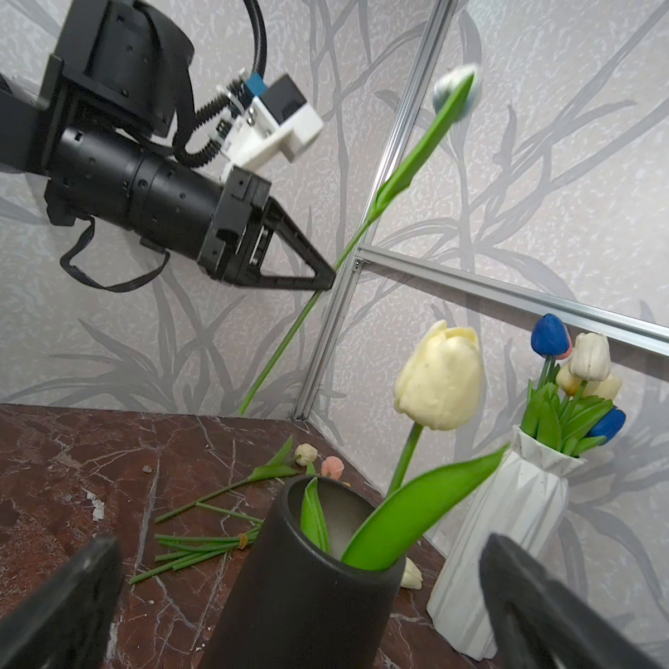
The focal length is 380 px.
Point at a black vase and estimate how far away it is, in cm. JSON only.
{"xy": [305, 614], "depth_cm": 17.0}
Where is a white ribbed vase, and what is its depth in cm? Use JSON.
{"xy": [520, 503], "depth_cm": 39.6}
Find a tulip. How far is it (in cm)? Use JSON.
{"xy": [591, 360], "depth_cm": 36.2}
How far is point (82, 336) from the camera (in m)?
0.648
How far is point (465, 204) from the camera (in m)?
0.700
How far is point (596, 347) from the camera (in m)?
0.361
